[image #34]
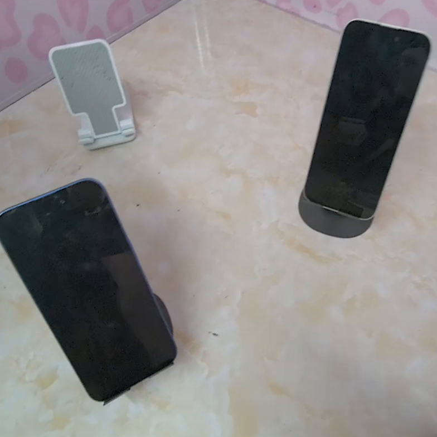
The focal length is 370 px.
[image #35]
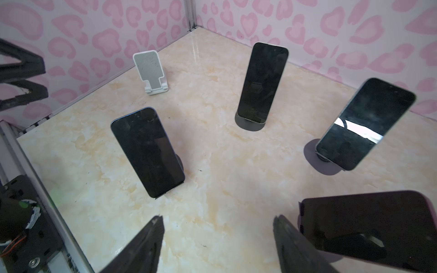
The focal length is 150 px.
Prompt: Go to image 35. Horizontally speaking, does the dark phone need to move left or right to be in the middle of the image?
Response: right

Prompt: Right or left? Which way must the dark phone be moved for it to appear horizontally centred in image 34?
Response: right

